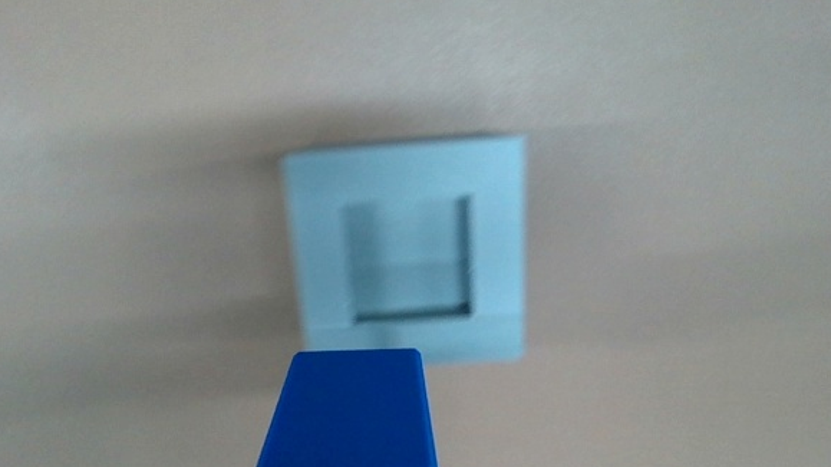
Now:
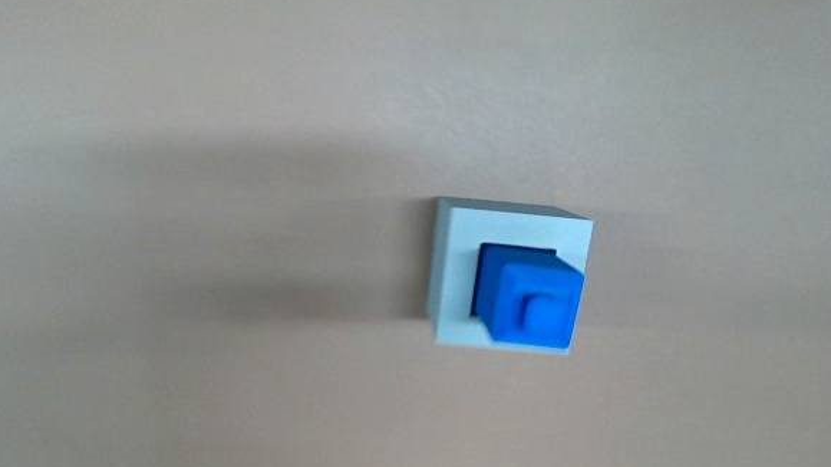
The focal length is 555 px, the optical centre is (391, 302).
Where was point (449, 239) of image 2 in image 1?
[292, 211]
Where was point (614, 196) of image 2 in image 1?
[573, 101]
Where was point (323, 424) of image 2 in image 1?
out of view
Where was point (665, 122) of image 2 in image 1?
out of view
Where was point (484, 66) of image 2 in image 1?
out of view
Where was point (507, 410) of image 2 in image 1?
[465, 432]
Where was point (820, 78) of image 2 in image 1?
out of view
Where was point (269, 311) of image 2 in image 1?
[105, 343]
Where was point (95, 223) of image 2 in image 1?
out of view
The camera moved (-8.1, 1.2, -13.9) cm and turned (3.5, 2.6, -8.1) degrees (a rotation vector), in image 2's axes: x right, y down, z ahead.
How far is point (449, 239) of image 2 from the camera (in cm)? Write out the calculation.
Same point in image 1: (292, 211)
Lens distortion: small
Corrected for the turn = (292, 211) rotated by (-3.5, -2.6, 8.1) degrees = (278, 230)
Disparity in x = 278 - 449 = -171 px
Pixels from centre = 278 - 391 = -113 px
Depth = (focal length * move right - pixels from centre * move ahead) / disparity = (555 * (-8.1) - (-113) * (-13.9)) / (-171) = (-4495.5 - 1570.7) / (-171) = -6066.2 / (-171) = 35.5 cm
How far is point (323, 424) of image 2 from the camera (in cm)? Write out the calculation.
Same point in image 1: out of view, so can't triangulate
Depth by eye: about 46.9 cm
